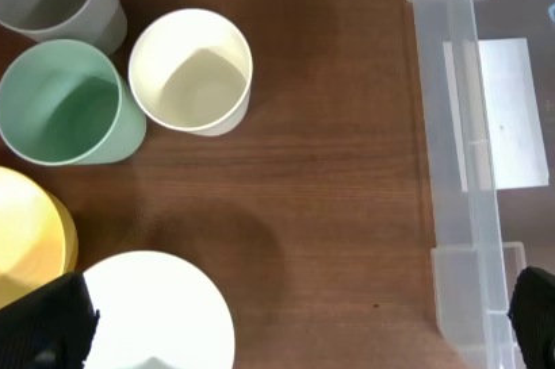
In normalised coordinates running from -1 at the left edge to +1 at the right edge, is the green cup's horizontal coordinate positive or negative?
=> negative
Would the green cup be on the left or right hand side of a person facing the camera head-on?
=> right
